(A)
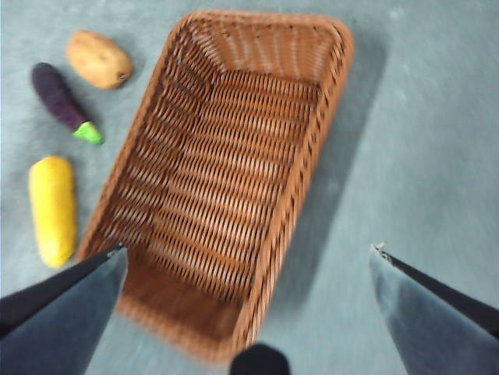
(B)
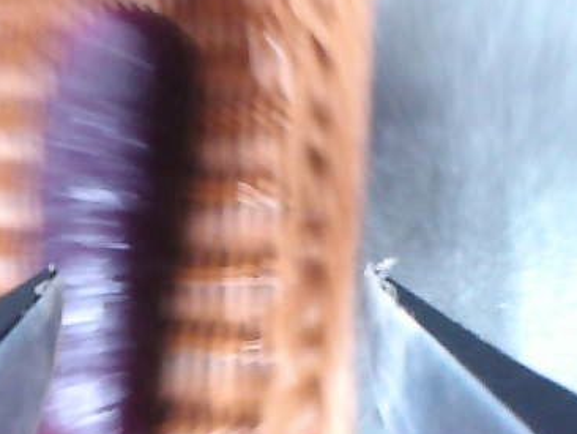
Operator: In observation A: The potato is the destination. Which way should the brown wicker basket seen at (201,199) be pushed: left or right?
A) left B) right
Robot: A
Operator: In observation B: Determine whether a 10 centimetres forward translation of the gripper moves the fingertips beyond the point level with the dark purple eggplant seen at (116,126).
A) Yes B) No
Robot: A
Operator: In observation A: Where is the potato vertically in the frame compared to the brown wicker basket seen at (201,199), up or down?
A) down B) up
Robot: B
